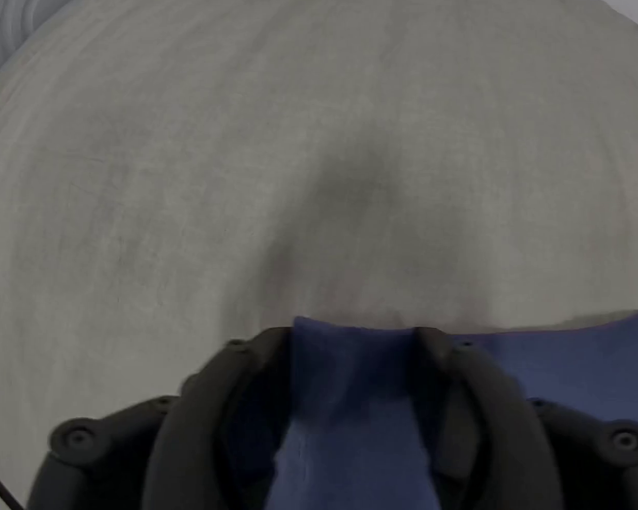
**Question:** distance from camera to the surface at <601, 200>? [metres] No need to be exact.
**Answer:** Its depth is about 0.12 metres.

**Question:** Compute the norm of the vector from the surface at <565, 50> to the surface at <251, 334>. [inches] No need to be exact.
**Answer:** Looks like 15 inches.

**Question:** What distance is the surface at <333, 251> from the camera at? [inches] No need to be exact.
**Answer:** 5 inches, roughly.

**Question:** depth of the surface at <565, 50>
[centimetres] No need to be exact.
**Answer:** Roughly 18 centimetres from the viewpoint.

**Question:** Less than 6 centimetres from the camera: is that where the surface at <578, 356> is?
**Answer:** No

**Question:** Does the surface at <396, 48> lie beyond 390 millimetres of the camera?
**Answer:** No

